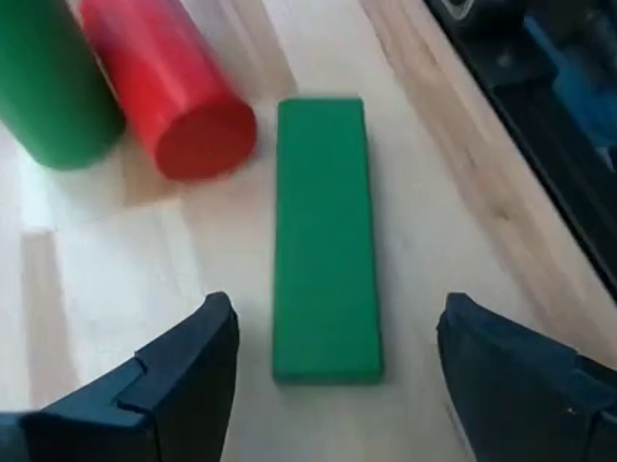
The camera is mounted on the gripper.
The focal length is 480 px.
If the red cylinder seen at (170, 76) had been mistakenly moved to exactly where the flat green bar is, which way would it need to go back in the image, left or right?
[A] left
[B] right
Answer: A
If you extend the line from the green cylinder seen at (15, 55) through the red cylinder seen at (170, 76) beyond the red cylinder seen at (170, 76), does it keep heading left or right horizontally?
[A] left
[B] right
Answer: B
In pixel coordinates, is x of the green cylinder seen at (15, 55) minus x of the flat green bar positive or negative?
[A] negative
[B] positive
Answer: A
